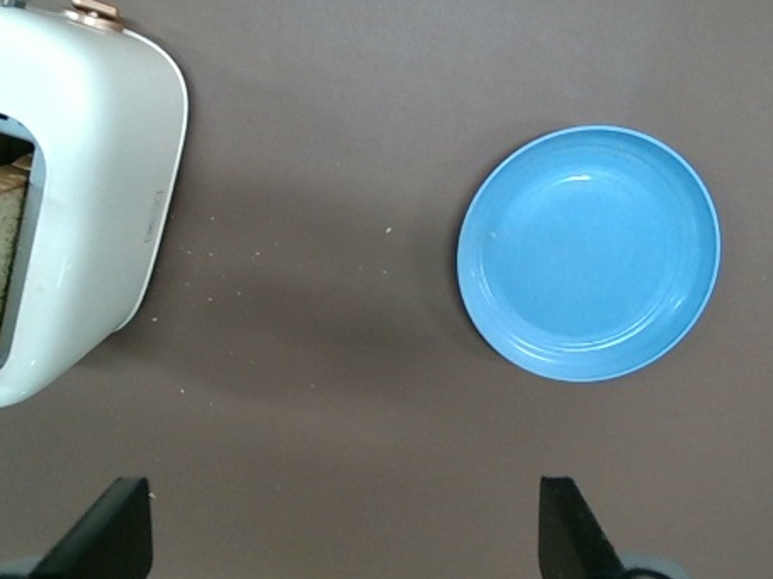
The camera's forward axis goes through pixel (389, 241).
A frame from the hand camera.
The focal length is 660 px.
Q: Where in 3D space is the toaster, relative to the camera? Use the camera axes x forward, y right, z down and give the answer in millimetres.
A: 327, -189, -81
